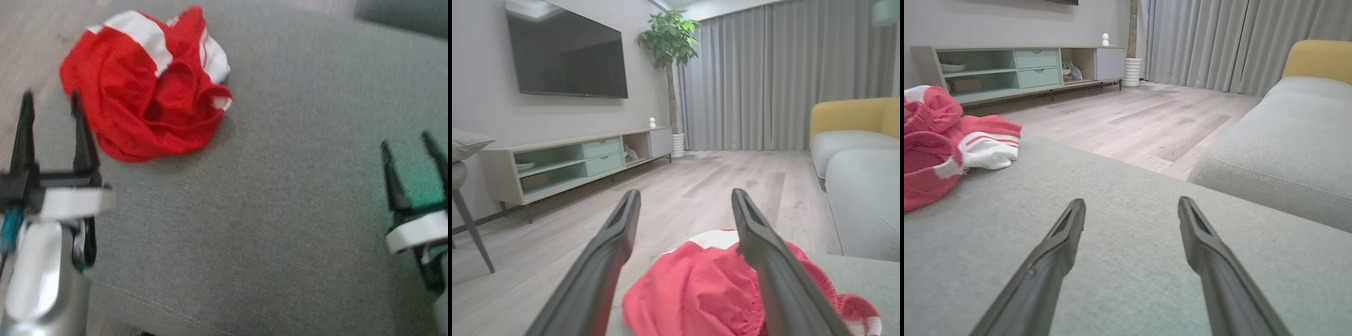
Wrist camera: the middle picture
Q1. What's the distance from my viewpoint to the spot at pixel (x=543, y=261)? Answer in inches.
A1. I'd say 43.5 inches.

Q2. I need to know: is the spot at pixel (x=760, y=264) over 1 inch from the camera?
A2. Yes.

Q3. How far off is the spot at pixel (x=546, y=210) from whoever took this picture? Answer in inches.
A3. It's 70.4 inches away.

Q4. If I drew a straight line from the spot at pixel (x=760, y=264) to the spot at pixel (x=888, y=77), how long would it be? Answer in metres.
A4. About 3.916 metres.

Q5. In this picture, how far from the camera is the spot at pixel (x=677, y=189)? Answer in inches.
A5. The depth is 79.3 inches.

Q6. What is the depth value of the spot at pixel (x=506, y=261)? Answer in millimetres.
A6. Around 1129 millimetres.

